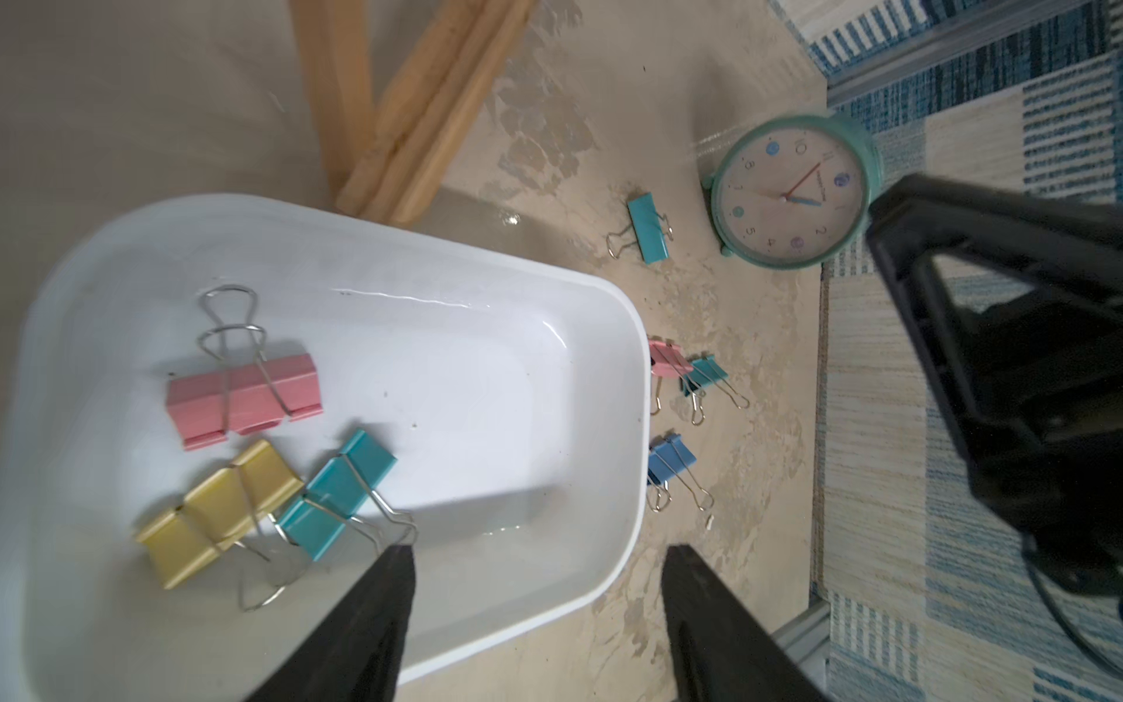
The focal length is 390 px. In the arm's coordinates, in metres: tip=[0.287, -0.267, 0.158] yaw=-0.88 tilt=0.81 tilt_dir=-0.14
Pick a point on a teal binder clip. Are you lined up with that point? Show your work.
Teal binder clip: at (337, 493)
Going straight down, the gripper lands at: (390, 462)
Gap right in the picture ≈ -0.022 m
Gap up in the picture ≈ -0.010 m
Picture right, in the arm's axes = (cos(yaw), sin(yaw)) = (cos(-0.88), sin(-0.88)) = (0.637, -0.771)
Picture up, in the arm's axes = (-sin(yaw), cos(yaw)) = (0.771, 0.637)
Move = gap right × picture right + gap up × picture up = -0.022 × (0.637, -0.771) + (-0.010) × (0.771, 0.637) = (-0.022, 0.011) m
Goal = tip + move = (0.287, -0.267) + (-0.022, 0.011) = (0.265, -0.256) m
Length of the move = √((-0.022)² + 0.011²) = 0.025 m
Lined up (within 0.02 m)? 0.025 ≥ 0.02, so no
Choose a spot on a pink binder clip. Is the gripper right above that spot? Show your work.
Pink binder clip: at (243, 394)
Going straight down, the gripper lands at: (390, 462)
Gap right in the picture ≈ -0.058 m
Gap up in the picture ≈ 0.034 m
Picture right, in the arm's axes = (cos(yaw), sin(yaw)) = (cos(-0.88), sin(-0.88)) = (0.637, -0.771)
Picture up, in the arm's axes = (-sin(yaw), cos(yaw)) = (0.771, 0.637)
Move = gap right × picture right + gap up × picture up = -0.058 × (0.637, -0.771) + 0.034 × (0.771, 0.637) = (-0.011, 0.066) m
Goal = tip + move = (0.287, -0.267) + (-0.011, 0.066) = (0.276, -0.201) m
Length of the move = √((-0.011)² + 0.066²) = 0.067 m
Lined up (within 0.02 m)? 0.067 ≥ 0.02, so no
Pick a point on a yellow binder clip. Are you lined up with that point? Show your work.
Yellow binder clip: at (215, 514)
Going straight down, the gripper lands at: (390, 462)
Gap right in the picture ≈ -0.066 m
Gap up in the picture ≈ -0.011 m
Picture right, in the arm's axes = (cos(yaw), sin(yaw)) = (cos(-0.88), sin(-0.88)) = (0.637, -0.771)
Picture up, in the arm's axes = (-sin(yaw), cos(yaw)) = (0.771, 0.637)
Move = gap right × picture right + gap up × picture up = -0.066 × (0.637, -0.771) + (-0.011) × (0.771, 0.637) = (-0.051, 0.044) m
Goal = tip + move = (0.287, -0.267) + (-0.051, 0.044) = (0.236, -0.223) m
Length of the move = √((-0.051)² + 0.044²) = 0.067 m
Lined up (within 0.02 m)? 0.067 ≥ 0.02, so no
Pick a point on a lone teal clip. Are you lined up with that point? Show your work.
Lone teal clip: at (648, 227)
Going straight down, the gripper lands at: (390, 462)
Gap right in the picture ≈ 0.200 m
Gap up in the picture ≈ 0.146 m
Picture right, in the arm's axes = (cos(yaw), sin(yaw)) = (cos(-0.88), sin(-0.88)) = (0.637, -0.771)
Picture up, in the arm's axes = (-sin(yaw), cos(yaw)) = (0.771, 0.637)
Move = gap right × picture right + gap up × picture up = 0.200 × (0.637, -0.771) + 0.146 × (0.771, 0.637) = (0.240, -0.061) m
Goal = tip + move = (0.287, -0.267) + (0.240, -0.061) = (0.527, -0.328) m
Length of the move = √(0.240² + (-0.061)²) = 0.248 m
Lined up (within 0.02 m)? 0.248 ≥ 0.02, so no
